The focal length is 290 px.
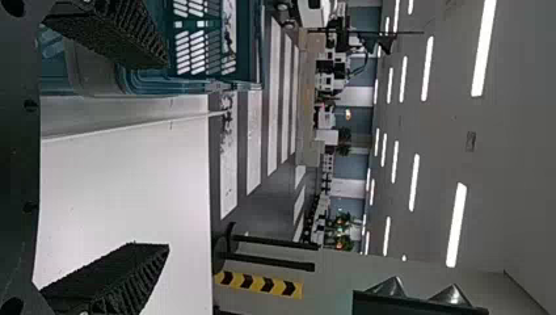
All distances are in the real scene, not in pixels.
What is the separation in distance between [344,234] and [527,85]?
847.3cm

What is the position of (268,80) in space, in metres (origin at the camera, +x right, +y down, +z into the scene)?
(-0.136, -1.029, 3.880)

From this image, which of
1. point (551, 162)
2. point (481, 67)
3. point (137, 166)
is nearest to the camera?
point (137, 166)

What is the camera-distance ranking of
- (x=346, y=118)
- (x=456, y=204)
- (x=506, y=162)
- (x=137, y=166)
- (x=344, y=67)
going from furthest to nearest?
(x=346, y=118) > (x=344, y=67) > (x=456, y=204) > (x=506, y=162) > (x=137, y=166)

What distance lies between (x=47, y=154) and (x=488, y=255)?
388.2cm

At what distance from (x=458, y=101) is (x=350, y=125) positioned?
782.8 cm

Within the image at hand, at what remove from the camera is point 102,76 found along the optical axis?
172mm

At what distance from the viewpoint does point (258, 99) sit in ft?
11.532

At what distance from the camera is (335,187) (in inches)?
480.28

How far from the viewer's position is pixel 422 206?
17.882 feet

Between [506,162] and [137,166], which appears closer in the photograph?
[137,166]

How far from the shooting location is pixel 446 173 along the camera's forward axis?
4.405 meters

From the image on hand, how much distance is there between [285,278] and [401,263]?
1241 mm

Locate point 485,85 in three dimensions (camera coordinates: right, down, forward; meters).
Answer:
(2.499, -0.846, 3.390)

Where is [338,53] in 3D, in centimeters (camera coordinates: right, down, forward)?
(198.7, -337.0, 927.5)

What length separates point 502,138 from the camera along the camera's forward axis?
294.4 centimetres

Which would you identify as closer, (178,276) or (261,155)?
(178,276)

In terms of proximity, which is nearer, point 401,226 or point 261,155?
point 261,155

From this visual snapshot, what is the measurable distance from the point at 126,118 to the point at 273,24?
3996mm

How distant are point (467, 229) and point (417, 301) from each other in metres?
2.542

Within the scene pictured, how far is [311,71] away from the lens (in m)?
7.360

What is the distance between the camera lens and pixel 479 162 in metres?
3.394

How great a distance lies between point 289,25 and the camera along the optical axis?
14.600 ft
